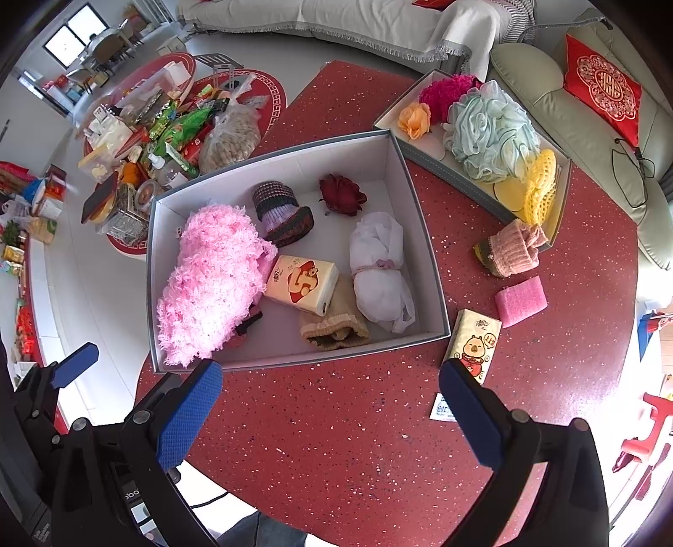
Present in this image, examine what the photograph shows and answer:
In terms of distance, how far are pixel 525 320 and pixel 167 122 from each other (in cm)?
95.2

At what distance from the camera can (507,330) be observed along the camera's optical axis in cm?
27.0

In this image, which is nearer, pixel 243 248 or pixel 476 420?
pixel 476 420

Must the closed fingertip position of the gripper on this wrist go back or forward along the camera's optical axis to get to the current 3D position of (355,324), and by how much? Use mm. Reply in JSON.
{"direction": "forward", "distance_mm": 122}

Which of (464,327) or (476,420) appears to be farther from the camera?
(464,327)

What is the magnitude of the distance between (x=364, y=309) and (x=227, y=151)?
1.680 ft

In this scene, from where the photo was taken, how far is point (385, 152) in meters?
0.260

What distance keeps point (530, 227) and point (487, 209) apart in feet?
0.248

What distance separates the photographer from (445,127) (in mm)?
278

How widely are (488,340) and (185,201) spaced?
0.400 m

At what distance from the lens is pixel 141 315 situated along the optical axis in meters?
1.018

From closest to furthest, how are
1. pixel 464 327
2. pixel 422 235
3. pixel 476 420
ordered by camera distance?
1. pixel 476 420
2. pixel 422 235
3. pixel 464 327

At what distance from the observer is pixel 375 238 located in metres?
0.261

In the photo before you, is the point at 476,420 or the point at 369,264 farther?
the point at 369,264

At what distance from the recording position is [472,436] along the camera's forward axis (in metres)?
0.071

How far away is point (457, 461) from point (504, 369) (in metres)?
0.135

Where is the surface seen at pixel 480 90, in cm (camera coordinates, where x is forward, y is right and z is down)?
(21.0, 18.7, -24.4)

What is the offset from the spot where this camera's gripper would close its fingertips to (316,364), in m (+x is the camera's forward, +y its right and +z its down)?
(0.165, -0.017, 0.054)

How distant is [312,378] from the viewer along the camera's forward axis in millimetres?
292

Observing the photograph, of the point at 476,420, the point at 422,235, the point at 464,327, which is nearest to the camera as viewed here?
the point at 476,420

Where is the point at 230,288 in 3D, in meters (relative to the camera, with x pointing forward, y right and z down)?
(0.211, -0.086, 0.002)

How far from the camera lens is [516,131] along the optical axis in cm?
19.9

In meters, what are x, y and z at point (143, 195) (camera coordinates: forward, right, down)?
(0.507, -0.480, -0.235)

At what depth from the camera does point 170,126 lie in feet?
1.701

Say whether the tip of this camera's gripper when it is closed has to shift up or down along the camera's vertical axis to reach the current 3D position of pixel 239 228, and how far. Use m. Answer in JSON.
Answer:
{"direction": "up", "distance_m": 0.094}

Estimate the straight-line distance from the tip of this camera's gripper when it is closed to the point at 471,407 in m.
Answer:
0.073

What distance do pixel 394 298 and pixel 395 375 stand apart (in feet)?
0.336
